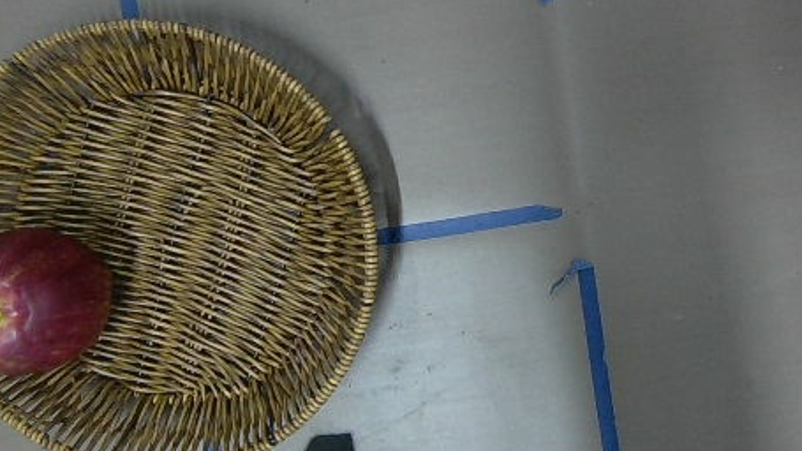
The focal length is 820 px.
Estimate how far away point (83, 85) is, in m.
0.455
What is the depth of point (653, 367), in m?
0.481
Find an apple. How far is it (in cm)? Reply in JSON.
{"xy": [32, 288], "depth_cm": 40.9}
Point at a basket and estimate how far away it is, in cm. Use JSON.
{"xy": [147, 138], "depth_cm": 46.7}
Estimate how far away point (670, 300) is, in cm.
47.8
